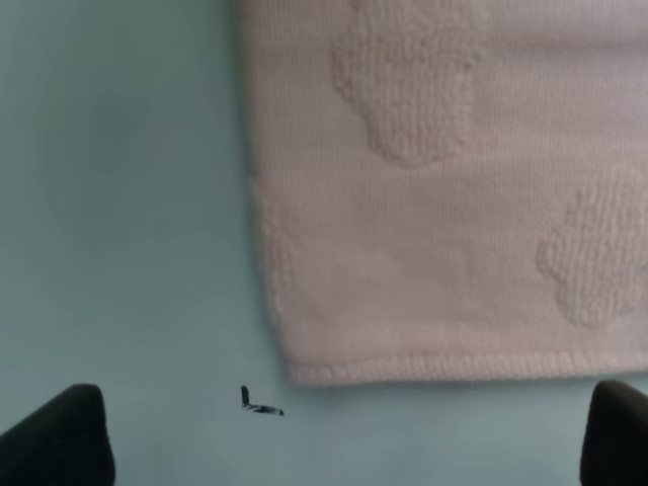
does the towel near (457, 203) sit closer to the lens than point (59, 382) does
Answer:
yep
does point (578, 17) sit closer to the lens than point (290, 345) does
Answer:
yep
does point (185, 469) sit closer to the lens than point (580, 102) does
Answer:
nope
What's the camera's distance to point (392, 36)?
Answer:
131 millimetres
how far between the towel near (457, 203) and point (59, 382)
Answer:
123 millimetres
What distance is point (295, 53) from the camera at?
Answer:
134 millimetres
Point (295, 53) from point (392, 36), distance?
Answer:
21 millimetres
